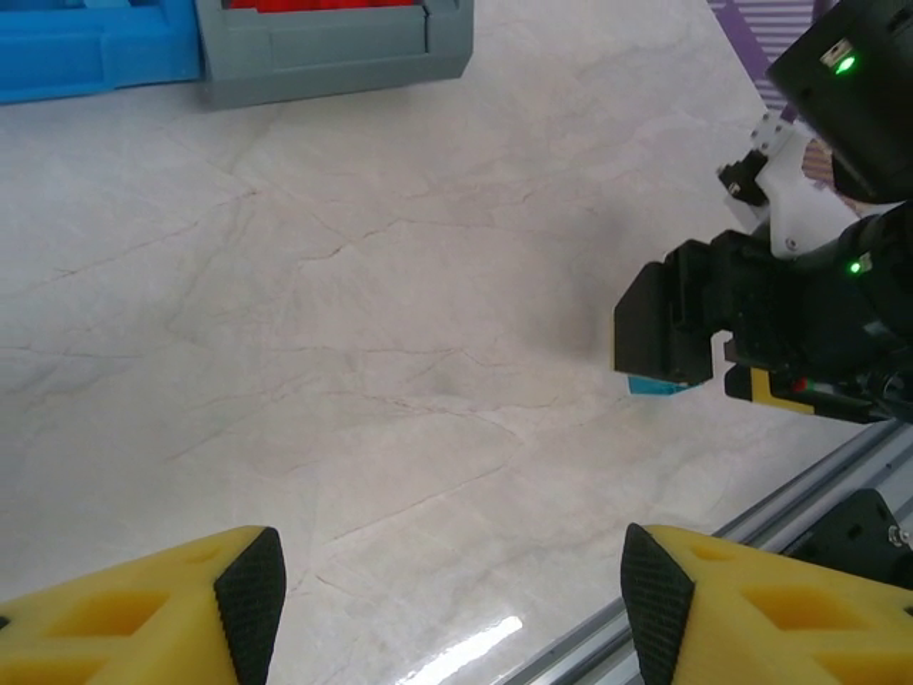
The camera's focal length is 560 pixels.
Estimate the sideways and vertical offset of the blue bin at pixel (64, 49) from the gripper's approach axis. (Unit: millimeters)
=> left: 166, then up: 82
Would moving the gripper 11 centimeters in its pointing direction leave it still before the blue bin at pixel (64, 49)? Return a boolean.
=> true
